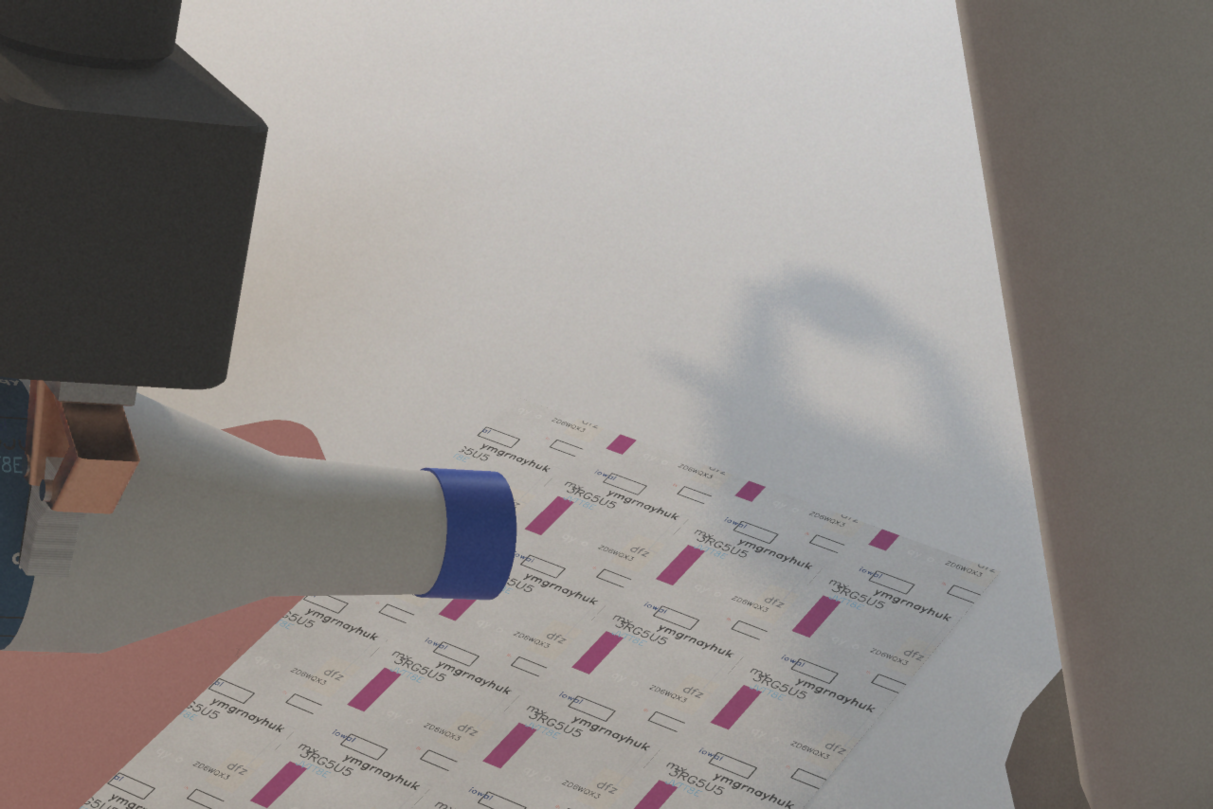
- viewer distance to point column 80, row 274: 0.72 m
- true distance point column 151, row 332 to point column 334, row 571: 0.10 m
- camera depth of point column 1041, row 596: 1.30 m
- distance from camera to point column 334, row 571: 0.81 m
- depth reading for point column 736, row 605: 1.30 m
- point column 837, row 191 observed depth: 1.52 m
- farther of point column 151, row 332 and point column 171, row 397: Point column 171, row 397
- measured distance point column 1041, row 596 to point column 736, row 605: 0.11 m
